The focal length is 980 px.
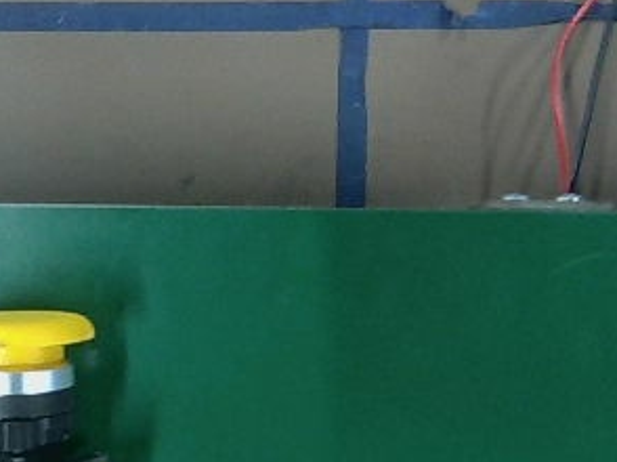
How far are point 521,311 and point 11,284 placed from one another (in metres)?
0.14

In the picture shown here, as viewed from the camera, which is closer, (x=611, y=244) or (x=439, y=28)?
(x=611, y=244)

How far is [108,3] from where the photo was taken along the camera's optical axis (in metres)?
0.34

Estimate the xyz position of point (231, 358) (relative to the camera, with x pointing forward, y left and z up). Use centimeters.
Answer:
(26.1, 2.0, -3.4)

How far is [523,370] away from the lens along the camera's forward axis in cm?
26.5

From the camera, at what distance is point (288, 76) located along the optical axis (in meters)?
0.34

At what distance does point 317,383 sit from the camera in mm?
261

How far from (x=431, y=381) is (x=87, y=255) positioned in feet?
0.32

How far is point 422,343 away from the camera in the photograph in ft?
0.86

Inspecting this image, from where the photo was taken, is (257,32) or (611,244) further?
(257,32)

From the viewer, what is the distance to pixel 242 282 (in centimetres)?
26.2

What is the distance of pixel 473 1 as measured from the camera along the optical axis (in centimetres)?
34.5

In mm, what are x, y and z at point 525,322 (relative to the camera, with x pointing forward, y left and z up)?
(265, -57, -24)

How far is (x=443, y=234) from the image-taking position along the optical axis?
0.868 feet

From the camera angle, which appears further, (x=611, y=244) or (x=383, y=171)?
(x=383, y=171)

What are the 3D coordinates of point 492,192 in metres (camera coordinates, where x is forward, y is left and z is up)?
(0.340, -0.061, 0.013)

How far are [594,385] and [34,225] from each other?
0.15 meters

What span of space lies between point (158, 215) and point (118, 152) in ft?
0.26

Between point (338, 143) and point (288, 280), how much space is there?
8.8cm

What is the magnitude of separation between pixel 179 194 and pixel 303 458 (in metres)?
0.11

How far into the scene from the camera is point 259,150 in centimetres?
33.6
